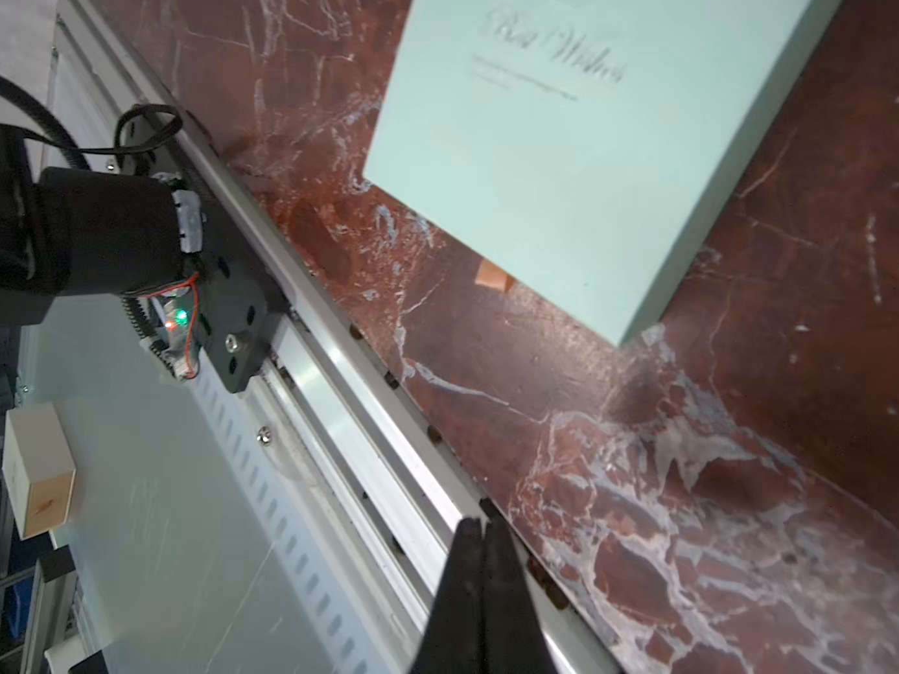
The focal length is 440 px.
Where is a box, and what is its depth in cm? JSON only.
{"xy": [36, 448], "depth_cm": 45.2}
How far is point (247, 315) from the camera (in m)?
0.231
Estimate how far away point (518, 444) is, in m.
0.154
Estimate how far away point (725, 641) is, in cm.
12.0
